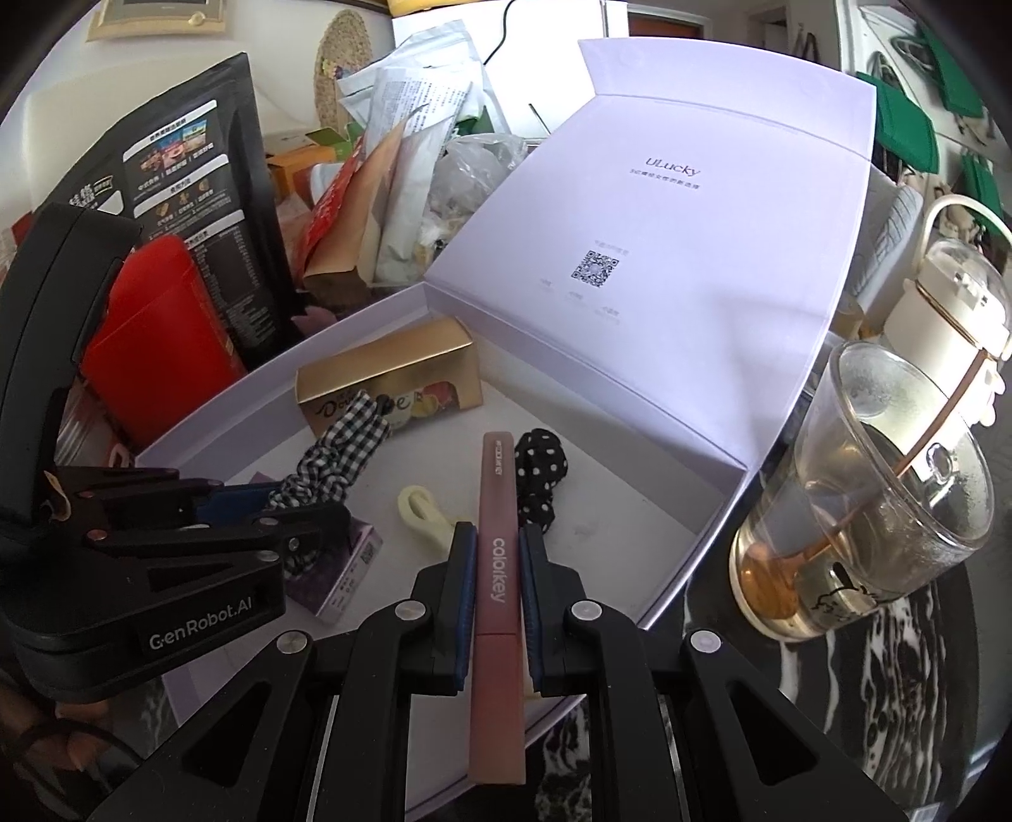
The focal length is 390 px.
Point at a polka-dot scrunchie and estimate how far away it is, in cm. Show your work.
Pixel: (543, 463)
Edge pixels: (540, 428), (544, 531)
Size in pixels = √((544 - 540)² + (531 - 428)²) = 103 px
Actual size ≈ 4.8 cm
Distance = focal length × actual size / size in pixels = 390 × 4.8 / 103 = 18.2 cm
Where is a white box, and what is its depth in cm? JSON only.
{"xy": [669, 375], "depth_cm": 14.5}
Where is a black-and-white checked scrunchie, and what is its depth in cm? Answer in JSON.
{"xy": [328, 469], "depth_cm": 16.2}
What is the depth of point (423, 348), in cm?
20.3
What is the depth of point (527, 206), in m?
0.21
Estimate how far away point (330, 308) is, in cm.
28.4
